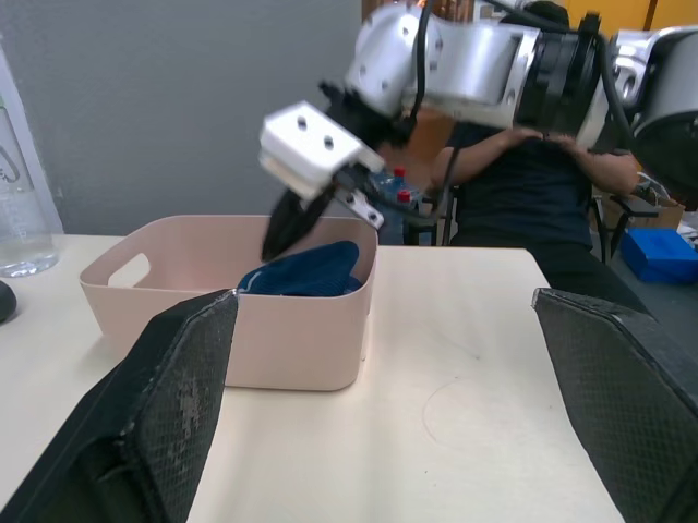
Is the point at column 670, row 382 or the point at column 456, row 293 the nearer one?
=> The point at column 670, row 382.
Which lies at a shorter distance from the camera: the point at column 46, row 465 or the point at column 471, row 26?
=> The point at column 46, row 465.
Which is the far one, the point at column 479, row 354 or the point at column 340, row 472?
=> The point at column 479, row 354.
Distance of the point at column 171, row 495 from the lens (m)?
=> 0.063 meters.
